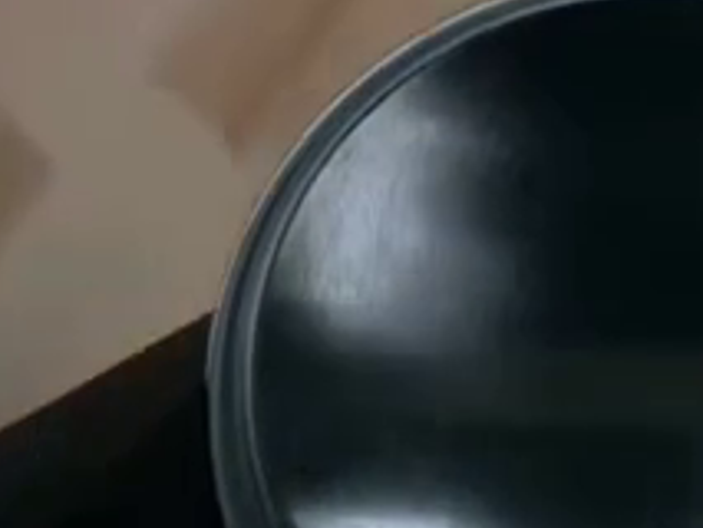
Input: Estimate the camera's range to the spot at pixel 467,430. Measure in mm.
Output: 81mm
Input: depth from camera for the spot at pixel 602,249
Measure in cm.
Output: 8.0cm
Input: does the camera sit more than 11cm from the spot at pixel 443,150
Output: no
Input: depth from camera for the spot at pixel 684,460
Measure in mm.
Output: 77mm
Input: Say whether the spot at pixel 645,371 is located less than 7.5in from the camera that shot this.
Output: yes
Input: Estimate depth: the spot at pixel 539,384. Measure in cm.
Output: 8.0cm
